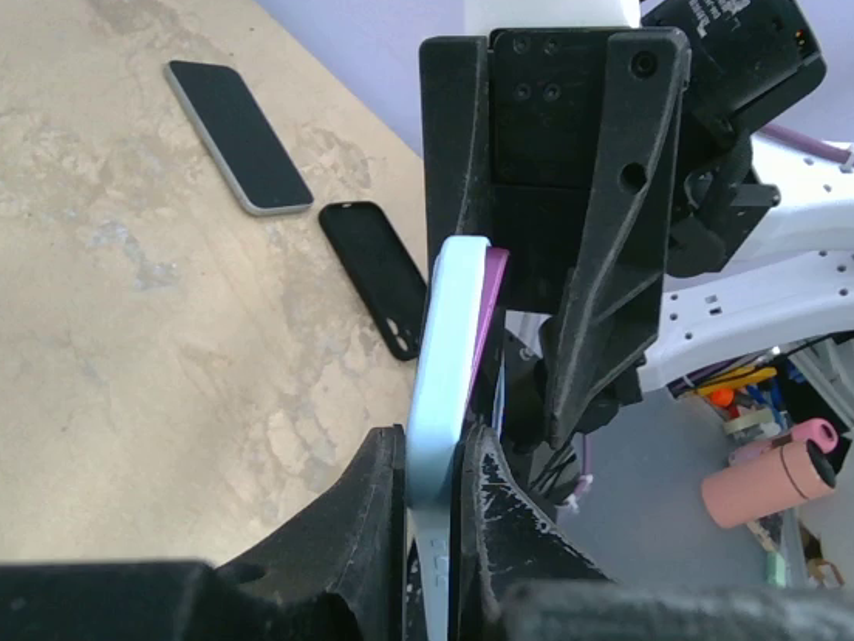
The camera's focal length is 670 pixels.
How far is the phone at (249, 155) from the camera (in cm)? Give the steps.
Real size ≈ 14.9 cm
Opposite edges: (192, 62), (285, 213)
Apparent size = √((285 - 192)² + (213 - 62)²) = 177 px
Depth = focal length × real size / apparent size = 670 × 14.9 / 177 = 56.4 cm
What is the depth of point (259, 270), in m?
0.491
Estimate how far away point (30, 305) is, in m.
0.364
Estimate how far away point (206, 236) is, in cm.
47.3
